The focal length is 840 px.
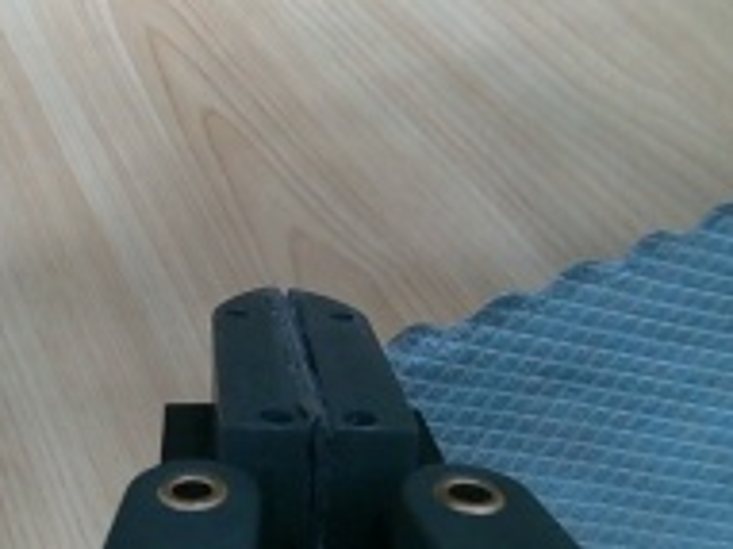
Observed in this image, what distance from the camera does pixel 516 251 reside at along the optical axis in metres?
0.23

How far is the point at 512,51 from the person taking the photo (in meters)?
0.29

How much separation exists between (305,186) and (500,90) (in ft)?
0.25

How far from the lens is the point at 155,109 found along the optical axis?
258 mm

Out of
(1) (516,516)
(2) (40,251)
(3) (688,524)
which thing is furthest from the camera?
(2) (40,251)

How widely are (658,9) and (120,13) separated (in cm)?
18.6

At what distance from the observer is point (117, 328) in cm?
20.0

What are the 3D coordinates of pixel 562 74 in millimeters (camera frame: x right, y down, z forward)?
(60, -63, 286)

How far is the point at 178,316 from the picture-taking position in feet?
0.67

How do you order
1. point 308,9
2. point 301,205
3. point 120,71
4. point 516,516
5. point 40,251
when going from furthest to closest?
point 308,9 > point 120,71 > point 301,205 > point 40,251 > point 516,516

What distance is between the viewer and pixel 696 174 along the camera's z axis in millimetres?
258

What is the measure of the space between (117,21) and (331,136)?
0.315 feet

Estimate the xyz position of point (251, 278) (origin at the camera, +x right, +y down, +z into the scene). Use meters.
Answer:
(-0.030, 0.001, 0.216)

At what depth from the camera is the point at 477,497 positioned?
7.6 centimetres

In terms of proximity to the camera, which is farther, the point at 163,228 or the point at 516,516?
the point at 163,228

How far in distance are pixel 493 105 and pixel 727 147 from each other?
0.220ft

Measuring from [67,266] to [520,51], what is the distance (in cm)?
16.6

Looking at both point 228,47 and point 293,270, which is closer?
point 293,270

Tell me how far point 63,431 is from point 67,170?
0.09 meters

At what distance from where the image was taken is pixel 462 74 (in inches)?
11.09

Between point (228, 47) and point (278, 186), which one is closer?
point (278, 186)

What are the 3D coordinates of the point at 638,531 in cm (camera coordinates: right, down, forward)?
(5.3, 5.1, 17.3)

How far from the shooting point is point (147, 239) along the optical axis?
0.22 m
